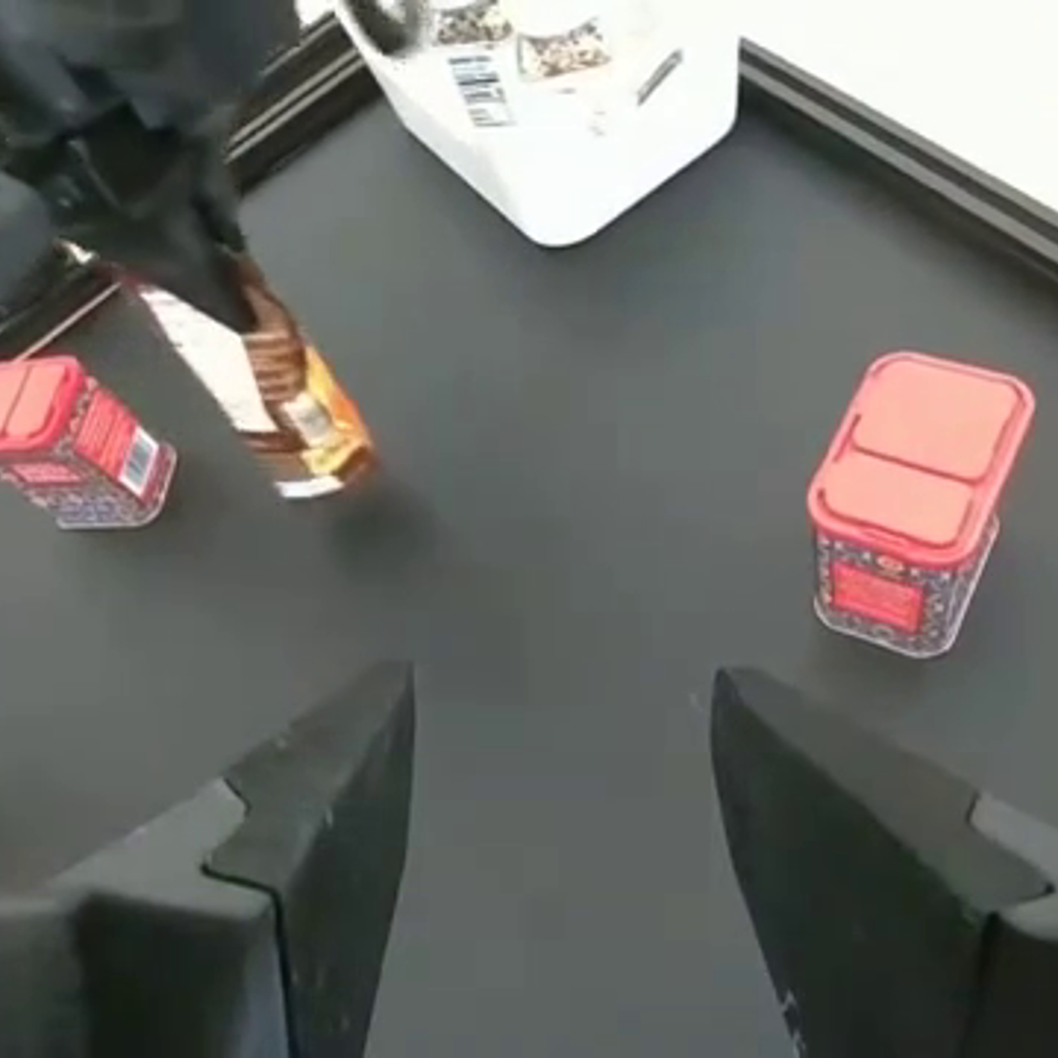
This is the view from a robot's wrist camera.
Side to side, the width of the pink-lidded paprika tin at (936, 424) is about 50mm.
Based on the photo, the length of the pink-lidded paprika tin at (936, 424) is estimated at 97mm.
Relative to the camera, the pink-lidded paprika tin at (936, 424) sits at a depth of 278mm.
